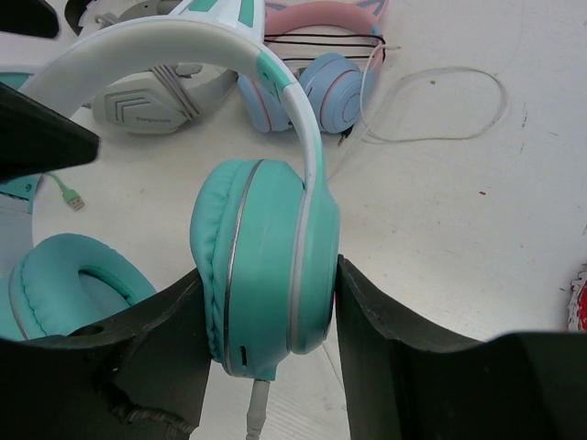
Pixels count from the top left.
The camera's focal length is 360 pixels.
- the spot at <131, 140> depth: 46.1 centimetres.
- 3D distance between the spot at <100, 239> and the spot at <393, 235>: 33.6 centimetres.
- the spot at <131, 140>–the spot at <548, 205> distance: 49.0 centimetres.
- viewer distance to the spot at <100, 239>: 42.0 centimetres.
